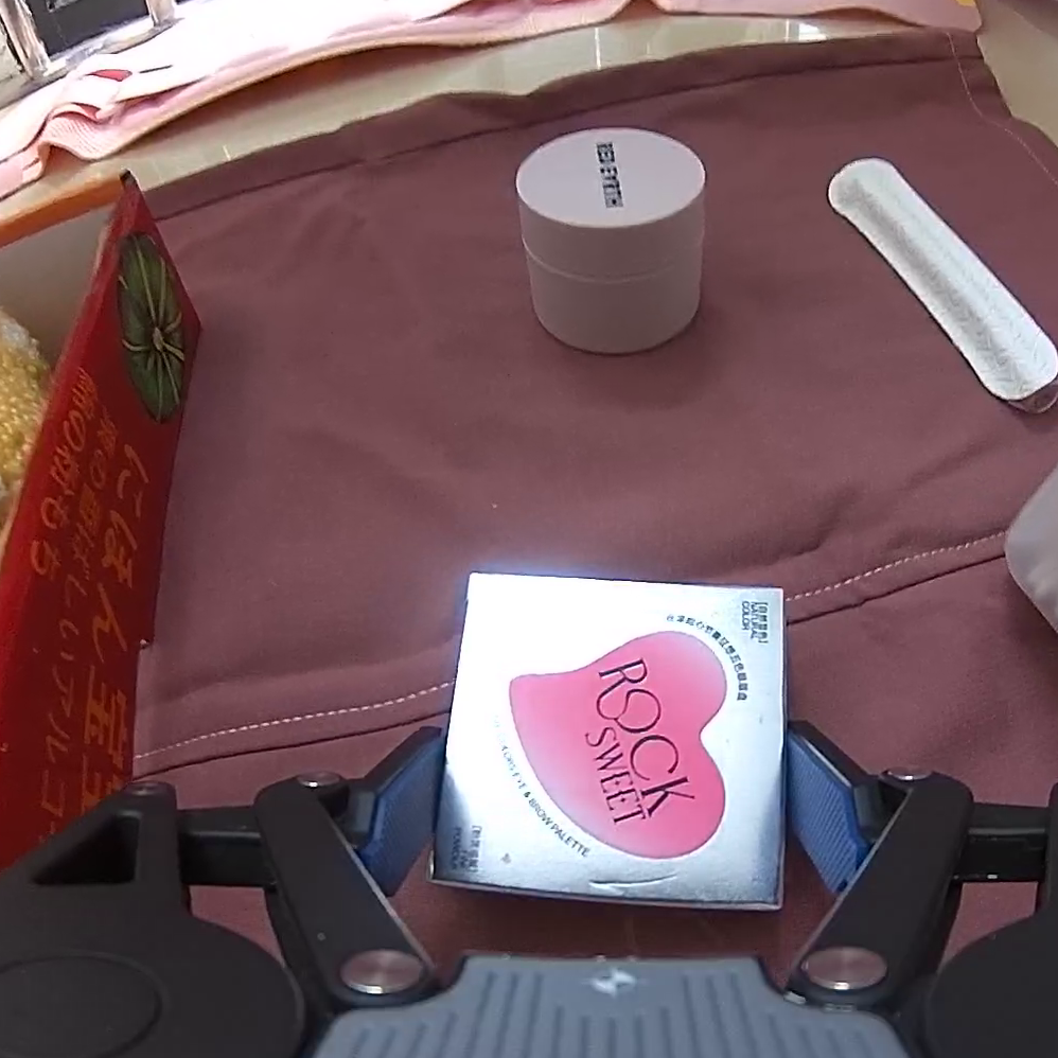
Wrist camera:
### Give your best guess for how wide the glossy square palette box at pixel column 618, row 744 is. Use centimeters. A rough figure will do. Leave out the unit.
6

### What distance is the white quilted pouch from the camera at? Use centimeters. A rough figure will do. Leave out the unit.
24

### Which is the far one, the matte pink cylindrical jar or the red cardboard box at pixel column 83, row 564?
matte pink cylindrical jar

